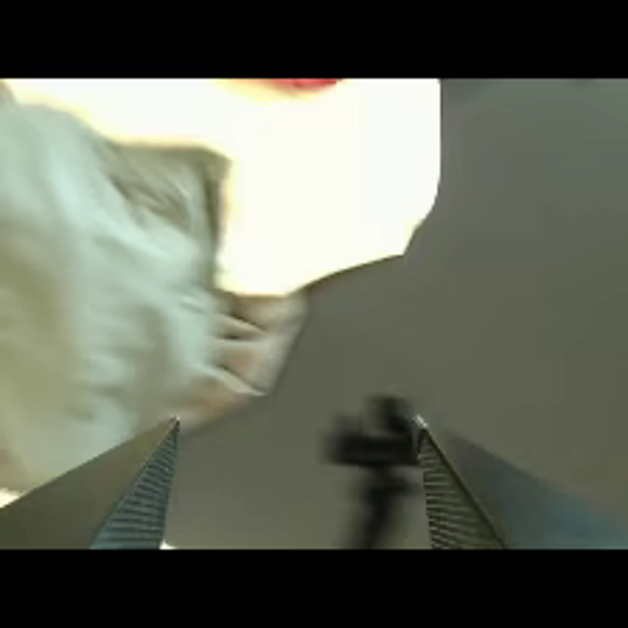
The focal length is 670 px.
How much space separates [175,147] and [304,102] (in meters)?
0.11

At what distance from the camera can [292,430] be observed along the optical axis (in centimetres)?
52.4

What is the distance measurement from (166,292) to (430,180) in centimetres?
22.9

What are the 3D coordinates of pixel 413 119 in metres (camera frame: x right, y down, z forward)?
(0.096, -0.166, 0.541)

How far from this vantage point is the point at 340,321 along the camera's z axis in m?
0.54

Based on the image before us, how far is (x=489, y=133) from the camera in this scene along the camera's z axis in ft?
1.78

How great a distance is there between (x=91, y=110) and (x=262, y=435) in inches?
12.09

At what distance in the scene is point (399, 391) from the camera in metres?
0.52

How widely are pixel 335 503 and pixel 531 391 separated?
0.17 meters

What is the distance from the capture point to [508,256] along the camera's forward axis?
0.52 m

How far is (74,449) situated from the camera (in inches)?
20.14

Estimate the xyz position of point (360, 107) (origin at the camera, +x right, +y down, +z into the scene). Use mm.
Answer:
(53, -176, 541)

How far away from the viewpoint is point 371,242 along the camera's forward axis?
1.748 feet

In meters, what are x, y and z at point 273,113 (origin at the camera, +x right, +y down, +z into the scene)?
(-0.016, -0.171, 0.541)

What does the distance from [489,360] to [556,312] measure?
6.2cm

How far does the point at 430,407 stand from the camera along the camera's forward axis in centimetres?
51.4

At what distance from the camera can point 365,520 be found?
0.51 m

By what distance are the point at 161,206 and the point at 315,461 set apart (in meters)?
0.24
